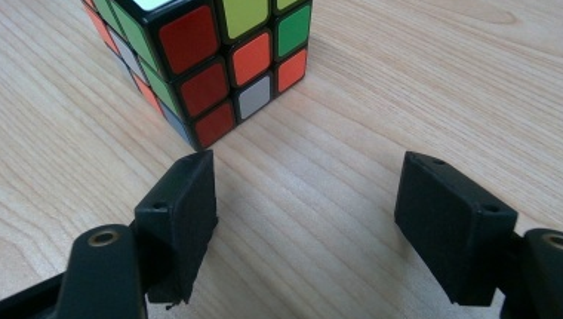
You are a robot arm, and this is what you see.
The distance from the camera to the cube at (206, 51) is nine centimetres.
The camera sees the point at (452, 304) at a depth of nine centimetres.
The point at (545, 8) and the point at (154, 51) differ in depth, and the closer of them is the point at (154, 51).
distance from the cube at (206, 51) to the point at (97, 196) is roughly six centimetres
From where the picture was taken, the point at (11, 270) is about ten centimetres away.
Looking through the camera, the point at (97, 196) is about eleven centimetres away.
